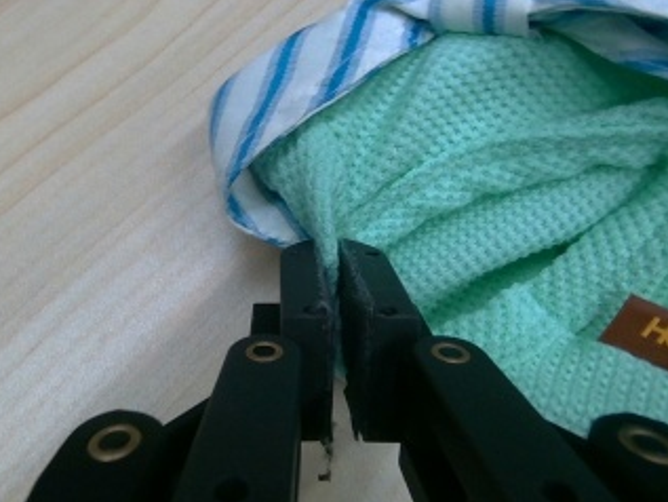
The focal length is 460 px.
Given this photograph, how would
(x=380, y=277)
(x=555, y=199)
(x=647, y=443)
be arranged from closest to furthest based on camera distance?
(x=647, y=443) < (x=380, y=277) < (x=555, y=199)

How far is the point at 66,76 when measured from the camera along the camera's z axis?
132mm

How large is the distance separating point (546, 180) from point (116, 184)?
0.11 metres

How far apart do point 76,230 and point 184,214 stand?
1.16 inches

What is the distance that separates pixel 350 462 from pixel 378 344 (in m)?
0.04

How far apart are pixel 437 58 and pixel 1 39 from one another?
0.13m

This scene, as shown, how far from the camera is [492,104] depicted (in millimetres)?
111

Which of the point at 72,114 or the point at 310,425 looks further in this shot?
the point at 72,114

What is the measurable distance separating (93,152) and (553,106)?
122mm

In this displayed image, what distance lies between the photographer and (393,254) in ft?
0.36

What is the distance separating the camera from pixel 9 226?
0.12m

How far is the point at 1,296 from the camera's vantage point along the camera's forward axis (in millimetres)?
110

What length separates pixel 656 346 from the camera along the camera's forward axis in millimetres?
103

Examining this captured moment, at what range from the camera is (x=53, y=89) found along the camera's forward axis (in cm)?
13.0

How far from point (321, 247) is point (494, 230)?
0.130 ft

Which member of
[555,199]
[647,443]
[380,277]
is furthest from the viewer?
[555,199]

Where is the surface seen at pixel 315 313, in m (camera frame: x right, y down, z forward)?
(-0.003, 0.011, 0.079)

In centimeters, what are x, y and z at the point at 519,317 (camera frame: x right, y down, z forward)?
(4.0, 1.4, 10.3)

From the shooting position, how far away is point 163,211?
123 mm

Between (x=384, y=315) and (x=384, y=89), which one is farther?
(x=384, y=89)

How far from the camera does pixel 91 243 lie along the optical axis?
0.385 ft

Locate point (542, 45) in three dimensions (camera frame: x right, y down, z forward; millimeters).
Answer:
(49, -48, 112)
